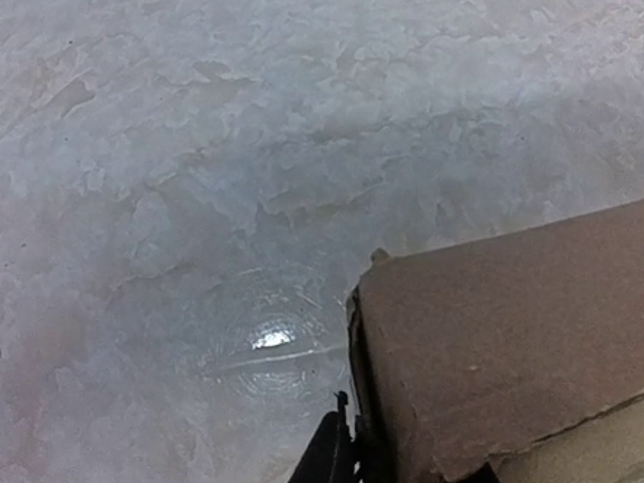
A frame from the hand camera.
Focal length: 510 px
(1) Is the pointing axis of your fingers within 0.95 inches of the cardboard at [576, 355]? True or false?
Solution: False.
